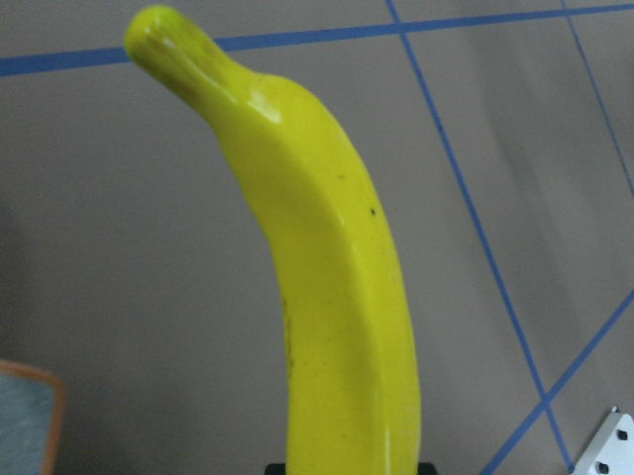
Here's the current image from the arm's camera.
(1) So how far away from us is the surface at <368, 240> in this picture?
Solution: about 4.4 in
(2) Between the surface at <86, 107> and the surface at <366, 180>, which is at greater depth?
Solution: the surface at <86, 107>
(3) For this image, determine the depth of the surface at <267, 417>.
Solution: about 11.8 in
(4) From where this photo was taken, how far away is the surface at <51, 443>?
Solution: about 7.1 in
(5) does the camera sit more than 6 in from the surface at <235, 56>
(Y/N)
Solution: Y
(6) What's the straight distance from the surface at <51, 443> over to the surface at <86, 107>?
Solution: about 7.2 in
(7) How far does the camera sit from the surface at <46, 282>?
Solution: about 9.5 in
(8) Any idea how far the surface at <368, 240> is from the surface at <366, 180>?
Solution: about 0.7 in
